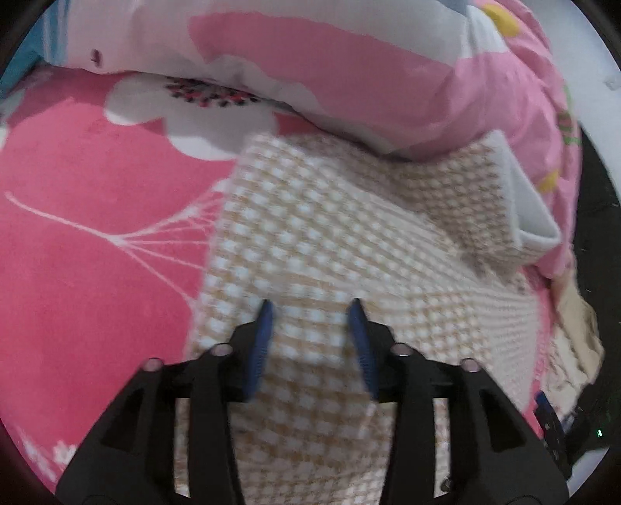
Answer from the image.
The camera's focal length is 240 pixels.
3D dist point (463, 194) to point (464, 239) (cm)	5
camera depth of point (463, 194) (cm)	17
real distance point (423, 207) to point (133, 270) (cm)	23
